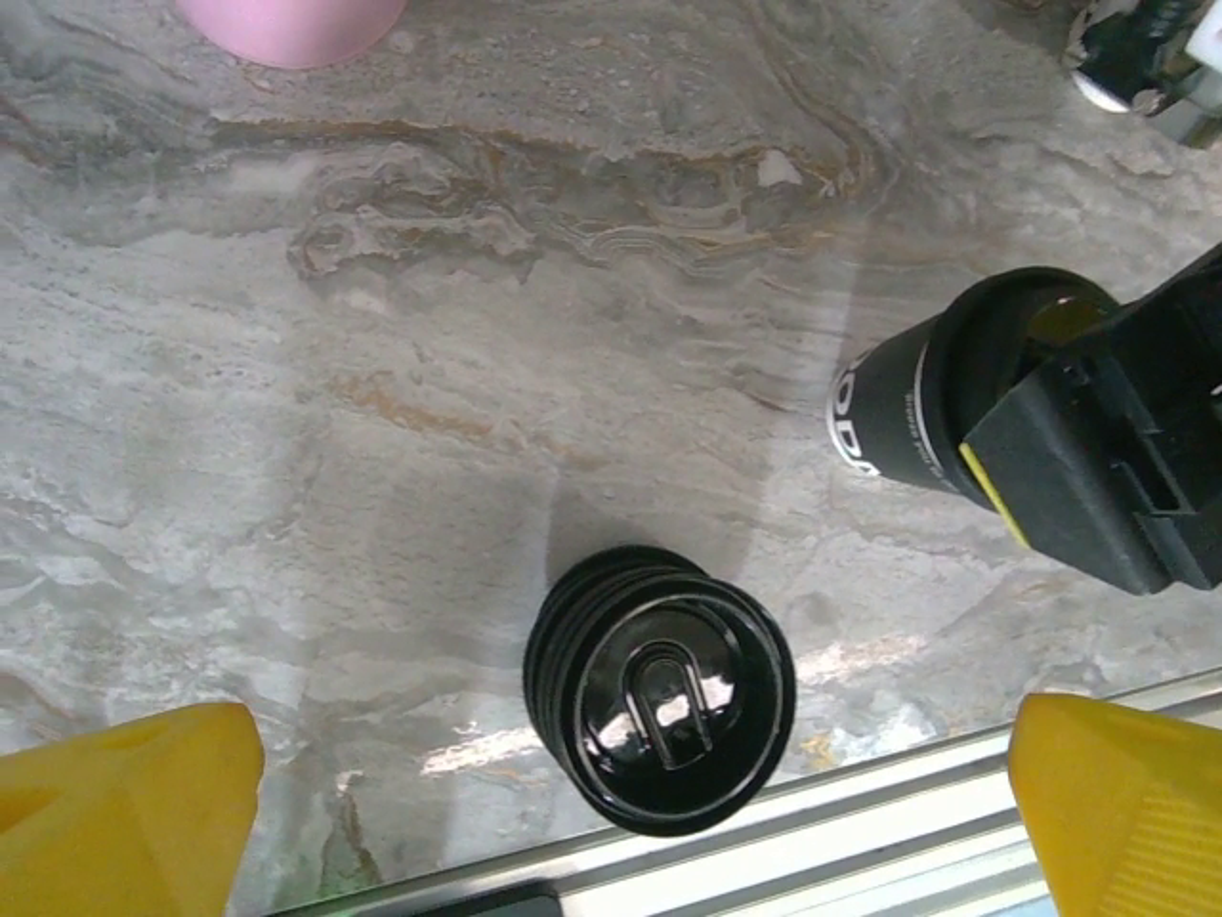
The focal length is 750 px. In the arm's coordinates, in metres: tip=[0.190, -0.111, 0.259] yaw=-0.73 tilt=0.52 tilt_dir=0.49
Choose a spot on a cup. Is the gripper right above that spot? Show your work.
Cup: at (917, 411)
Spot straight below the gripper: (523, 561)
Offset right in the image ≈ 0.134 m
Offset up in the image ≈ 0.058 m
Image right, in the arm's axes = (cos(yaw), sin(yaw)) = (cos(-0.73), sin(-0.73)) = (0.745, -0.667)
Image up, in the arm's axes = (-sin(yaw), cos(yaw)) = (0.667, 0.745)
Move = offset right × image right + offset up × image up = 0.134 × (0.745, -0.667) + 0.058 × (0.667, 0.745) = (0.139, -0.046) m
Goal = tip + move = (0.190, -0.111) + (0.139, -0.046) = (0.329, -0.157) m
Distance to move = √(0.139² + (-0.046)²) = 0.146 m
Lined up (within 0.02 m)? 0.146 ≥ 0.02, so no
